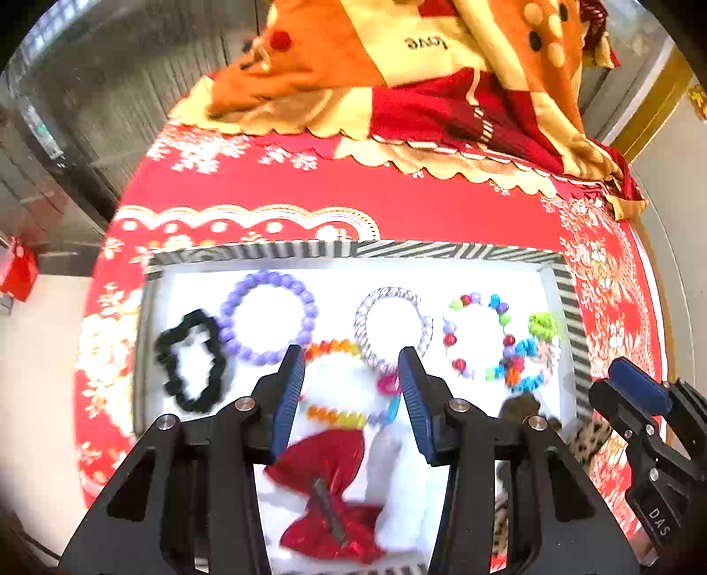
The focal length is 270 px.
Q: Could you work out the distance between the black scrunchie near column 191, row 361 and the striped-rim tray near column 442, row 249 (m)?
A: ~0.193 m
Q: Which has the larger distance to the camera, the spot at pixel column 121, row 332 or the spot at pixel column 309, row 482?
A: The spot at pixel column 121, row 332
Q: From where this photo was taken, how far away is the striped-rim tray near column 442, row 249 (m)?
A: ~0.177 m
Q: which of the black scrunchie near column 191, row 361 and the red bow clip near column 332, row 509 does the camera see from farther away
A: The black scrunchie
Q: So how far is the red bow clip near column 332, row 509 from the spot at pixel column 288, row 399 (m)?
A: ~0.099 m
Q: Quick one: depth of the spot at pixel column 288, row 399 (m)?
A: ~0.090 m
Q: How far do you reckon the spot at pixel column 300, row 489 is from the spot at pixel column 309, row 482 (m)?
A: ~0.012 m
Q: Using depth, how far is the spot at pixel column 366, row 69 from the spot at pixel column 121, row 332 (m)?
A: ~0.369 m
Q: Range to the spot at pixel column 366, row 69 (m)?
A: ~0.242 m
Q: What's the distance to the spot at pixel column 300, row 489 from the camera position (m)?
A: ~0.134 m
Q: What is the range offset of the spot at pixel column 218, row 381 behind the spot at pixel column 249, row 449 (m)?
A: ~0.090 m
